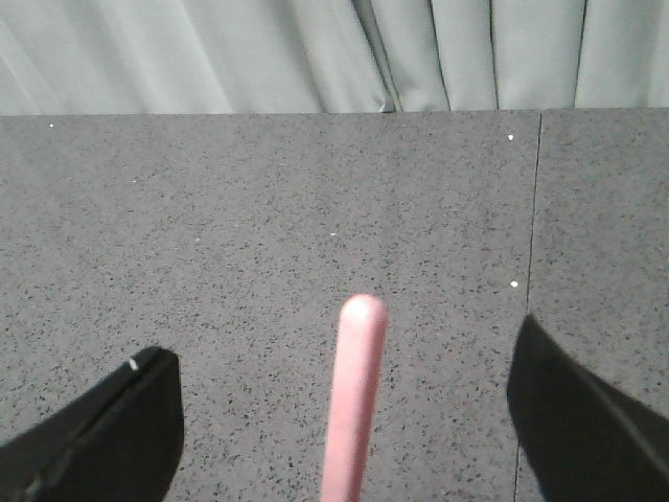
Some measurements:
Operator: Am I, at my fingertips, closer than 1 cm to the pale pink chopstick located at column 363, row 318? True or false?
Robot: false
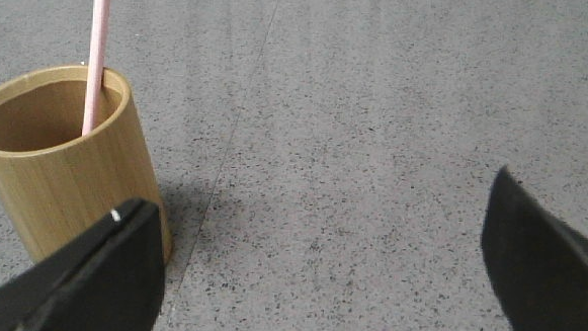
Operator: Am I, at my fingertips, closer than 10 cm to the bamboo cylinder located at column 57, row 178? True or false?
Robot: false
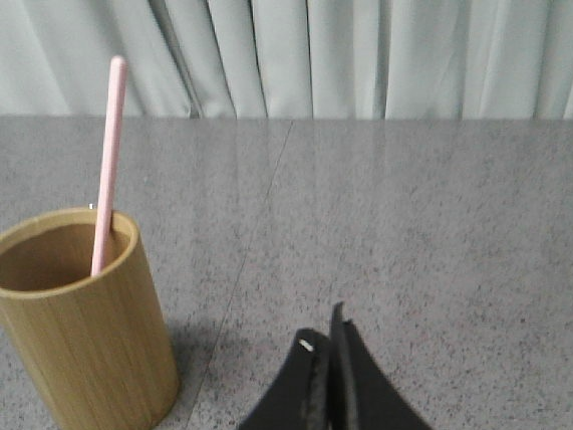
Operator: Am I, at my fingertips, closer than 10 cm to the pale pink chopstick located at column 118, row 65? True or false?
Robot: false
